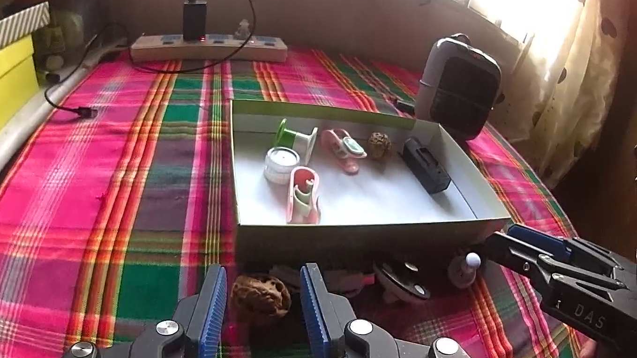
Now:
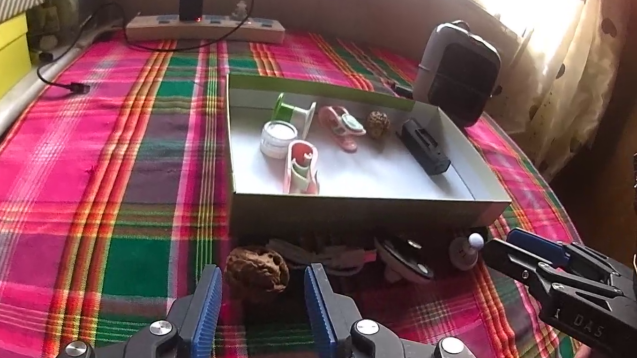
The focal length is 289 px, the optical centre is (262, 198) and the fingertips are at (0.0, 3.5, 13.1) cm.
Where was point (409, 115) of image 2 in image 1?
[410, 134]
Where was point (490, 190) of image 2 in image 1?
[490, 206]
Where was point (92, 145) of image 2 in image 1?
[101, 172]
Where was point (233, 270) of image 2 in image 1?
[238, 296]
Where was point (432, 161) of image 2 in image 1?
[433, 180]
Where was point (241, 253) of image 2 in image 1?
[245, 281]
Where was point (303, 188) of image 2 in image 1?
[305, 214]
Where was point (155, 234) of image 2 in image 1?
[165, 261]
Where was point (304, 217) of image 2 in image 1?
[306, 243]
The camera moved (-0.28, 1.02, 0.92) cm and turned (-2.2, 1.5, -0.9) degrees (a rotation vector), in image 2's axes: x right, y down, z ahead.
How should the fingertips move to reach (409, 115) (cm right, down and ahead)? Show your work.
In image 1: (410, 134)
Lens distortion: too large to triangulate
Estimated depth ≈ 28.3 cm
Right of the camera ≈ 16.4 cm
Down from the camera ≈ -9.2 cm
From the fingertips = (right, down, depth) - fingertips = (16.4, -9.2, 28.3) - (0.0, 3.5, 13.1) = (16.4, -12.7, 15.2) cm
Between the fingers? no
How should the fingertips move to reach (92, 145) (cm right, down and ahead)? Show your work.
In image 1: (101, 172)
Lens distortion: too large to triangulate
Estimated depth ≈ 20.2 cm
Right of the camera ≈ -13.7 cm
Down from the camera ≈ -4.2 cm
From the fingertips = (right, down, depth) - fingertips = (-13.7, -4.2, 20.2) - (0.0, 3.5, 13.1) = (-13.7, -7.7, 7.1) cm
Between the fingers? no
